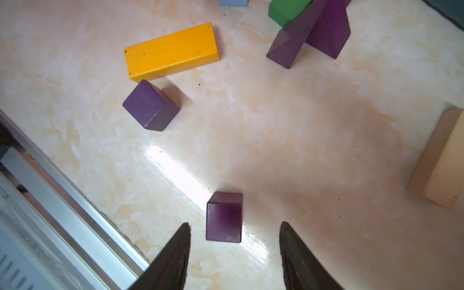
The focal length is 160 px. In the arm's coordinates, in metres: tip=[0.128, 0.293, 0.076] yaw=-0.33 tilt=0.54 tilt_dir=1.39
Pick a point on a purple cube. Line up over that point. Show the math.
Purple cube: at (224, 203)
Where the gripper would land: (237, 210)
Offset right in the picture ≈ -0.011 m
Offset up in the picture ≈ 0.004 m
Picture right, in the arm's axes = (cos(yaw), sin(yaw)) = (cos(-0.33), sin(-0.33)) = (0.946, -0.324)
Picture up, in the arm's axes = (-sin(yaw), cos(yaw)) = (0.324, 0.946)
Move = offset right * picture right + offset up * picture up = -0.011 * (0.946, -0.324) + 0.004 * (0.324, 0.946) = (-0.009, 0.007) m
Target = tip + move = (0.128, 0.293) + (-0.009, 0.007) = (0.119, 0.300) m
Distance to move = sqrt((-0.009)^2 + 0.007^2) = 0.011 m
Already lined up (within 0.02 m)? 0.011 < 0.02, so yes
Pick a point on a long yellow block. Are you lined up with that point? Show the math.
Long yellow block: at (186, 49)
Where the gripper would land: (237, 210)
Offset right in the picture ≈ -0.051 m
Offset up in the picture ≈ 0.134 m
Picture right, in the arm's axes = (cos(yaw), sin(yaw)) = (cos(-0.33), sin(-0.33)) = (0.946, -0.324)
Picture up, in the arm's axes = (-sin(yaw), cos(yaw)) = (0.324, 0.946)
Move = offset right * picture right + offset up * picture up = -0.051 * (0.946, -0.324) + 0.134 * (0.324, 0.946) = (-0.005, 0.143) m
Target = tip + move = (0.128, 0.293) + (-0.005, 0.143) = (0.123, 0.436) m
Distance to move = sqrt((-0.005)^2 + 0.143^2) = 0.143 m
Lined up (within 0.02 m)? 0.143 >= 0.02, so no
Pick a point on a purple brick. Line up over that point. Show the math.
Purple brick: at (329, 34)
Where the gripper would land: (237, 210)
Offset right in the picture ≈ 0.077 m
Offset up in the picture ≈ 0.136 m
Picture right, in the arm's axes = (cos(yaw), sin(yaw)) = (cos(-0.33), sin(-0.33)) = (0.946, -0.324)
Picture up, in the arm's axes = (-sin(yaw), cos(yaw)) = (0.324, 0.946)
Move = offset right * picture right + offset up * picture up = 0.077 * (0.946, -0.324) + 0.136 * (0.324, 0.946) = (0.117, 0.104) m
Target = tip + move = (0.128, 0.293) + (0.117, 0.104) = (0.245, 0.397) m
Distance to move = sqrt(0.117^2 + 0.104^2) = 0.157 m
Already lined up (within 0.02 m)? 0.157 >= 0.02, so no
